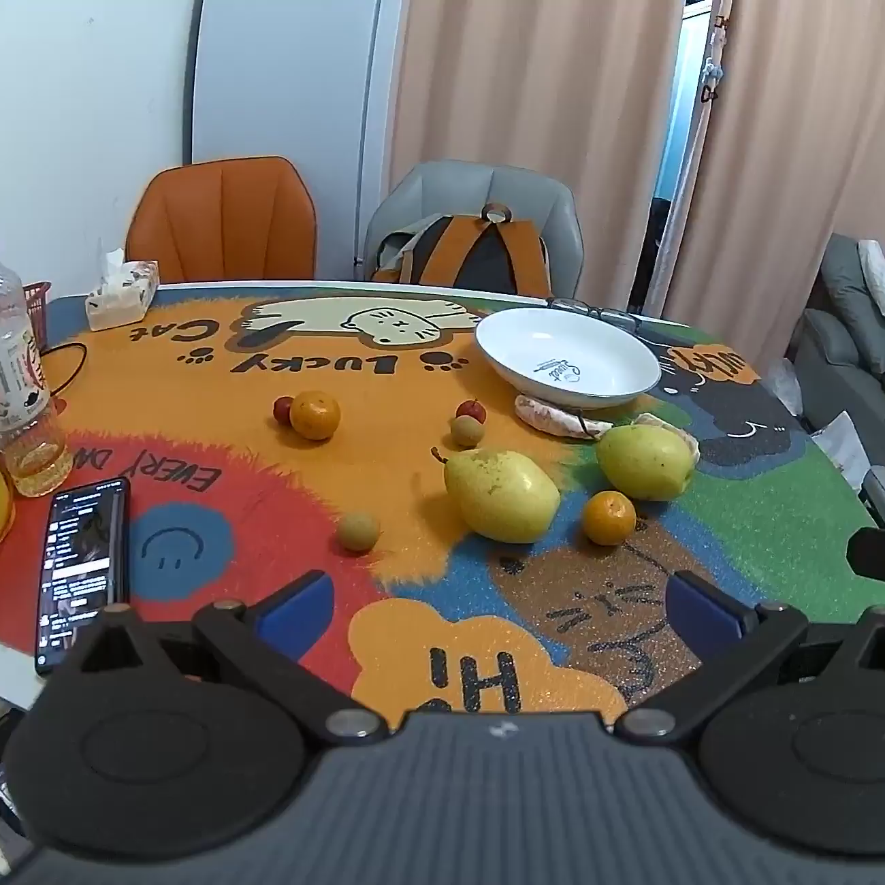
Q1. Which side edge of the image, left or right, would the phone at 84,564 reach if pushed sideways along the longest route out?
A1. Right.

Q2. If the arm picks up objects in order from the left of the image to the right, which does it grab first, the phone at 84,564 or the small orange at 606,515?
A2. The phone.

